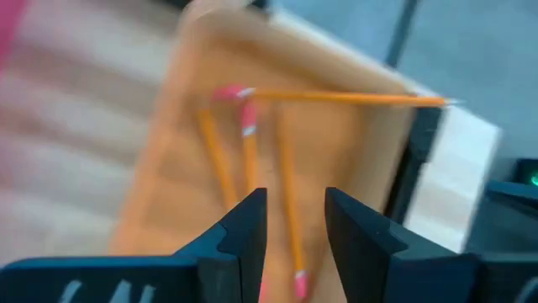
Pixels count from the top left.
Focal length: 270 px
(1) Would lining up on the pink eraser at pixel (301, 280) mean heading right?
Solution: Yes
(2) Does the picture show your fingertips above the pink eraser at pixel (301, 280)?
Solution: Yes
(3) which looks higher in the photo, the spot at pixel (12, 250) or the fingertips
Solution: The fingertips
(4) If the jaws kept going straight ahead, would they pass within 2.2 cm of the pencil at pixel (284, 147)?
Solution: No
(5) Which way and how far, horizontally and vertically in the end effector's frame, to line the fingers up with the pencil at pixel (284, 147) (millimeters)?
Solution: 1 mm left, 33 mm down
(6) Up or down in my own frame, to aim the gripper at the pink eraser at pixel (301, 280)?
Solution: Down
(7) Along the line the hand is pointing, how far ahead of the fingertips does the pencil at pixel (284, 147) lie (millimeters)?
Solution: 154 mm
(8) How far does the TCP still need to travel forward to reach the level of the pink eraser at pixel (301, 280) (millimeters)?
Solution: 119 mm
